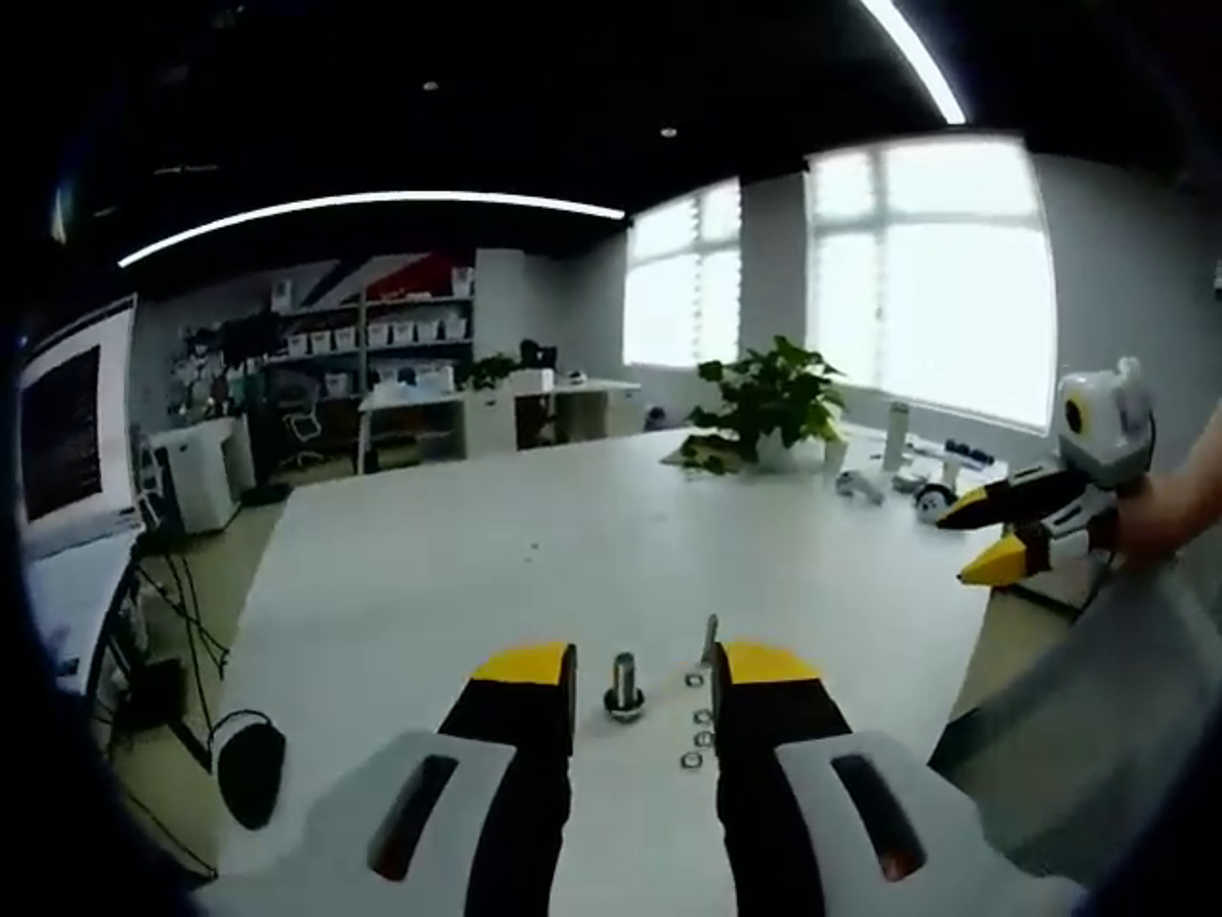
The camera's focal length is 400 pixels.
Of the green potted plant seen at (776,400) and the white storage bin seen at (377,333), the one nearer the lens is the green potted plant.
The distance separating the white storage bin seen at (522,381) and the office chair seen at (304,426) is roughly 298.6 cm.
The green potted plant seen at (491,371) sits 336.0 cm from the camera.
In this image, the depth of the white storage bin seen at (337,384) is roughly 403.9 cm.
